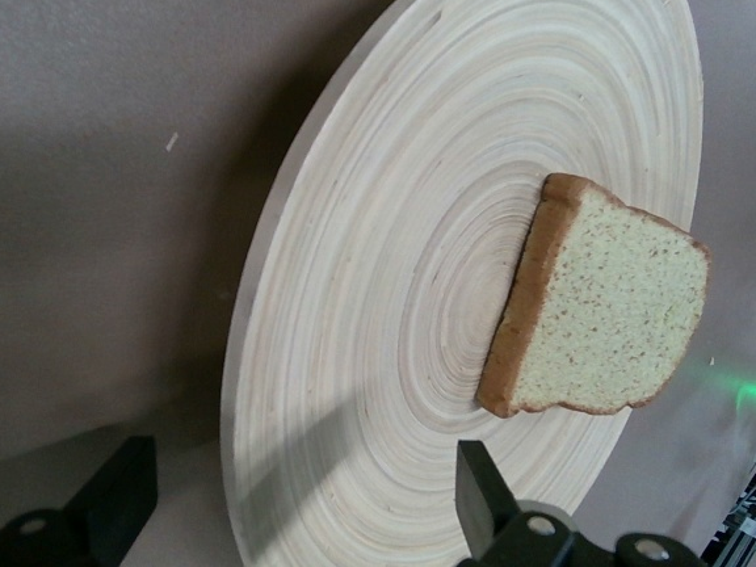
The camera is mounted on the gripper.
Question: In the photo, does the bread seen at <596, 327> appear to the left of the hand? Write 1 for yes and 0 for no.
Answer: 0

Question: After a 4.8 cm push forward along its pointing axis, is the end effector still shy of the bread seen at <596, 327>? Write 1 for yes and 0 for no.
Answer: 1

